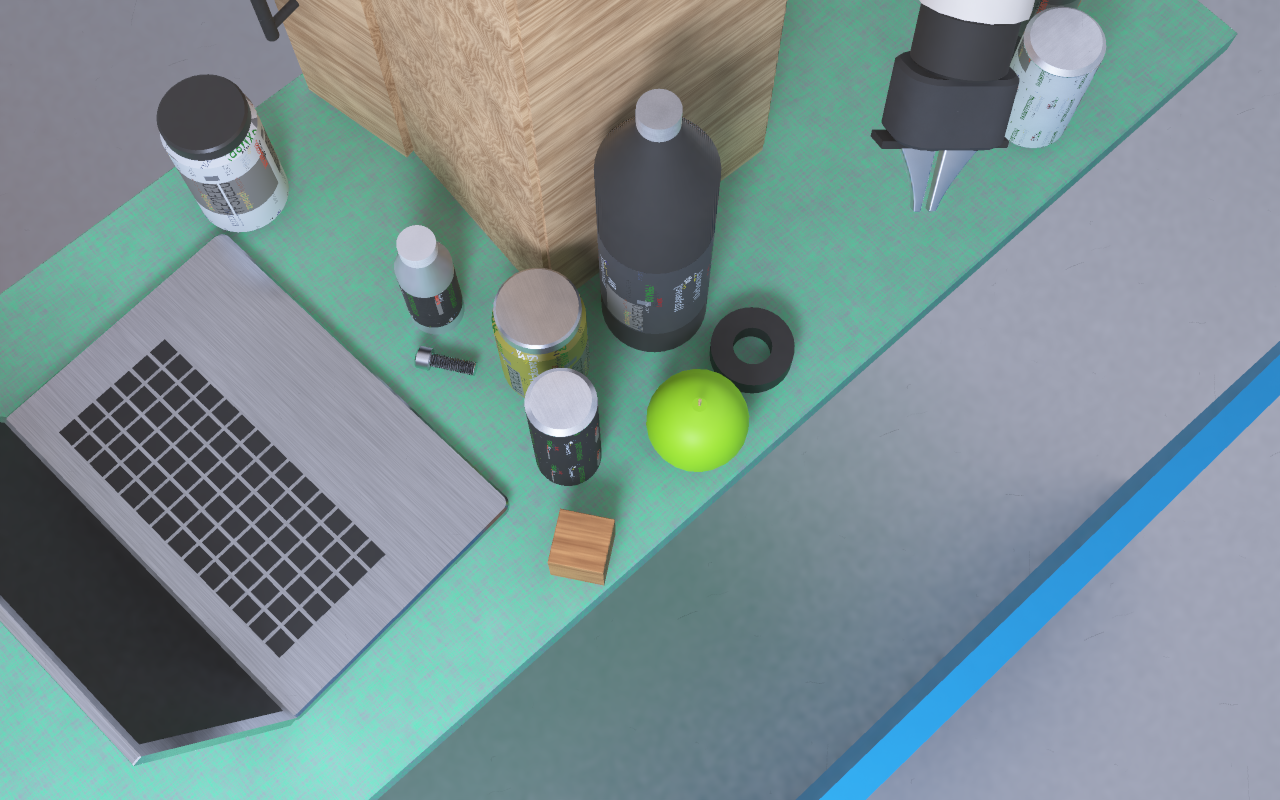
<question>Tell me how far into the scene the bolt at (443, 362) sits, measured from the camera.</question>
<answer>1205 millimetres</answer>
<question>For the laptop at (220, 513) and the bottle at (656, 224), whose distance to the camera is larger?</question>
<answer>the laptop</answer>
<question>When you look at this picture and think about how far things are from the camera, which would you say is nearer, the jar at (222, 152) or the spot at (538, 791)?</question>
<answer>the jar at (222, 152)</answer>
